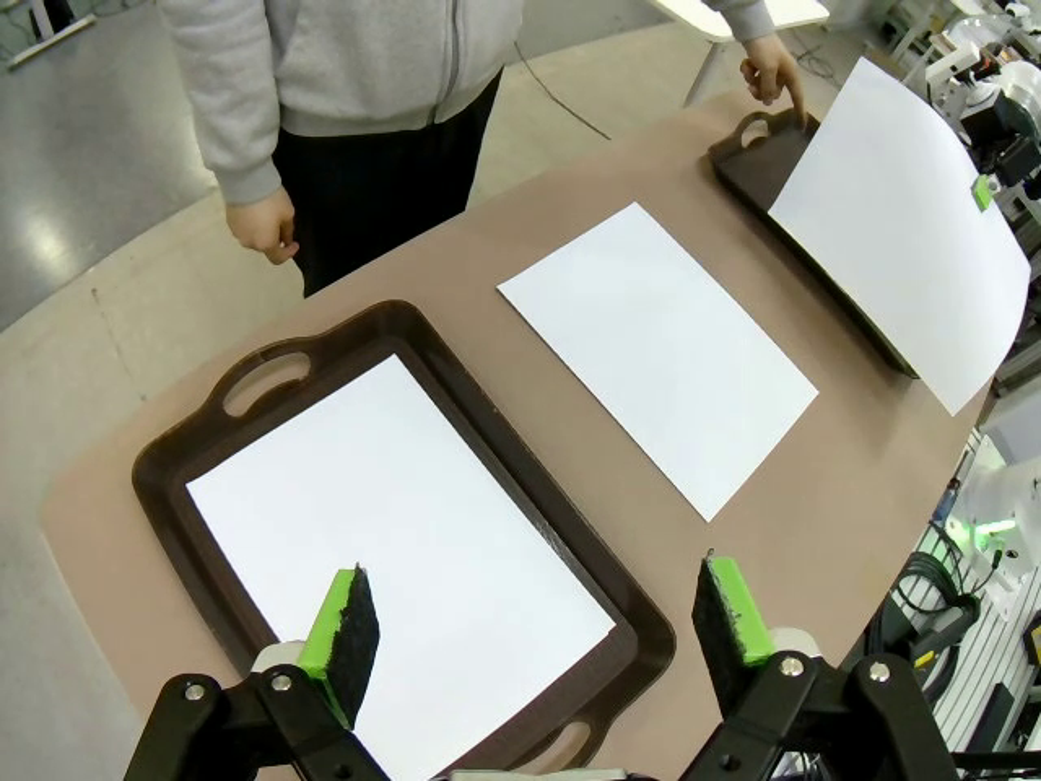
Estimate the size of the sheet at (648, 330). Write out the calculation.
Real span ≈ 29.3 cm
Edges: (571, 244), (764, 458)
Span in pixels = √((764 - 571)² + (458 - 244)²) = 288 px
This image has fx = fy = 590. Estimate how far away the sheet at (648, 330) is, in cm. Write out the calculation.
Distance = focal length · real span / span in pixels = 590 · 29.3 / 288 = 60.0 cm
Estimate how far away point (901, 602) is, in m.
0.665
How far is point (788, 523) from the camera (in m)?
0.522
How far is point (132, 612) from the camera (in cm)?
38.1
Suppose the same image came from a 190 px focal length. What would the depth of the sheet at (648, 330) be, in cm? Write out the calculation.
Distance = focal length · real span / span in pixels = 190 · 29.3 / 288 = 19.3 cm
